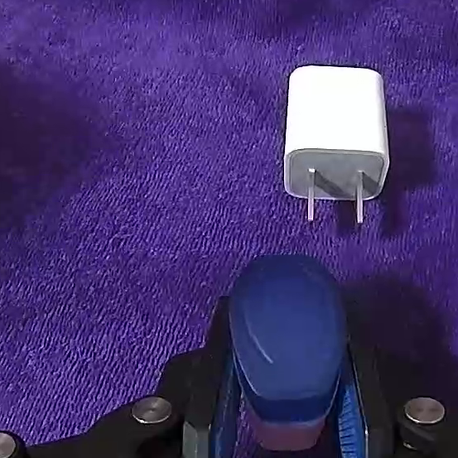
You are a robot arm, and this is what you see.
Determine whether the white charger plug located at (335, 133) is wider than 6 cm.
no
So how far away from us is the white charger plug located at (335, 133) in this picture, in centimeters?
Depth: 12.7 cm.
